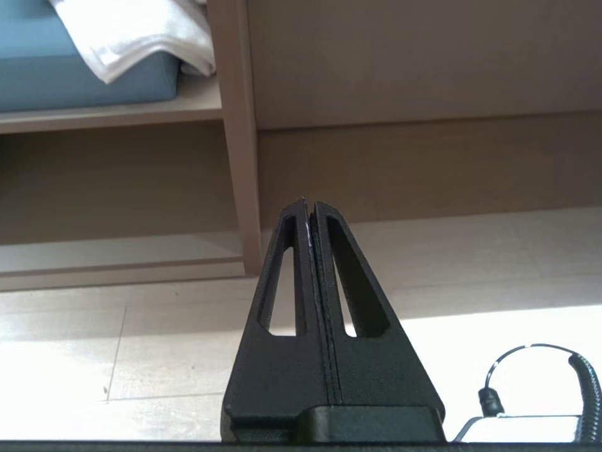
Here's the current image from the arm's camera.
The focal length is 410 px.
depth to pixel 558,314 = 0.860 m
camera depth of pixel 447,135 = 1.229 m
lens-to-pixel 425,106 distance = 1.229 m
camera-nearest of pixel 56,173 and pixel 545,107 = Pixel 56,173
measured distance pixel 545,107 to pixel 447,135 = 0.321 m
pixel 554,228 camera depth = 1.006 m
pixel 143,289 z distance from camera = 0.874 m
